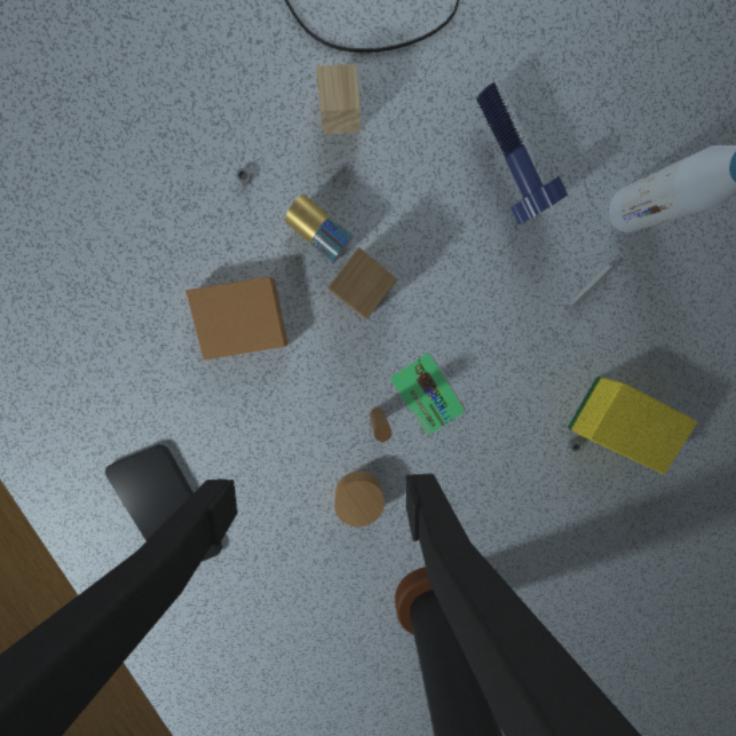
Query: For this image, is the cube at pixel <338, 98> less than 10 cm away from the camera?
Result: no
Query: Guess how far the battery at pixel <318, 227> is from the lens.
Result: 30 cm
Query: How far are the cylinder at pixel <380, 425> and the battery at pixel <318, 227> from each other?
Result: 20 cm
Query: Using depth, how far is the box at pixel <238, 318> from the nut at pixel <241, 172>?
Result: 15 cm
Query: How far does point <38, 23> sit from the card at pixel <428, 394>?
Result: 51 cm
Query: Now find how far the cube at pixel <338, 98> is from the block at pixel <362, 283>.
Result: 16 cm
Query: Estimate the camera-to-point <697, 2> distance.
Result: 32 cm
